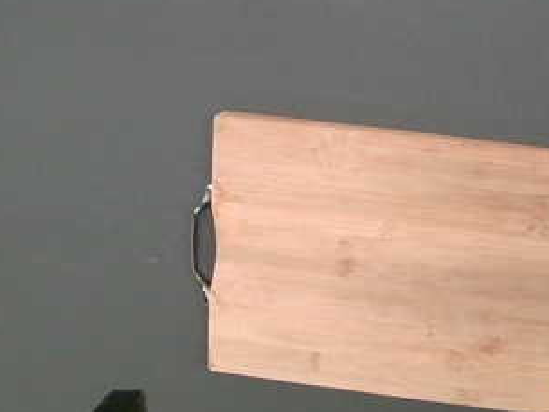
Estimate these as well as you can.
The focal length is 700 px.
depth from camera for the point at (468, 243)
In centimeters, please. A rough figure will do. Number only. 56
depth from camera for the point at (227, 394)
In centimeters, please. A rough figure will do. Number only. 67
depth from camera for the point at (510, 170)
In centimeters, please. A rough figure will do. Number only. 53
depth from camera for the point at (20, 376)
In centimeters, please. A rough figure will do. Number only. 71
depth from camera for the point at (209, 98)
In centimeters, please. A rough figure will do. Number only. 59
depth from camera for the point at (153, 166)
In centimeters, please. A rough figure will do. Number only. 62
